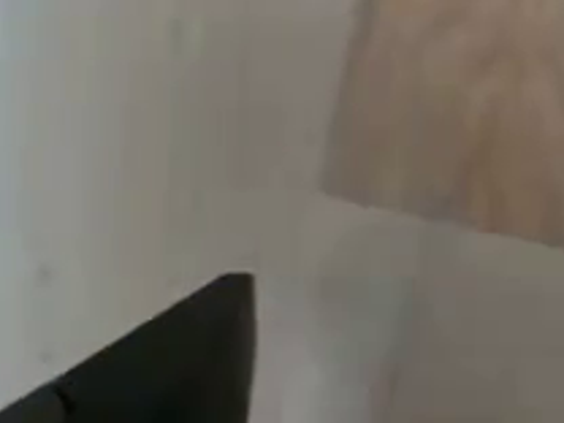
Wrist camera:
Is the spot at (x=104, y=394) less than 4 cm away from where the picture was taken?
No
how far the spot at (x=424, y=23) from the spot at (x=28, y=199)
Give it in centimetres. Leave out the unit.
5.3
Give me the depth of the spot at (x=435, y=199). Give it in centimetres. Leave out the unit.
10.2
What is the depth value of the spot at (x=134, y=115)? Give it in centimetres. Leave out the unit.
10.7
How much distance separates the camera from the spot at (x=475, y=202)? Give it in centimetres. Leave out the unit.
10.1
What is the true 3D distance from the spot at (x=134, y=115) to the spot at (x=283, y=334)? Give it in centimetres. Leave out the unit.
3.2
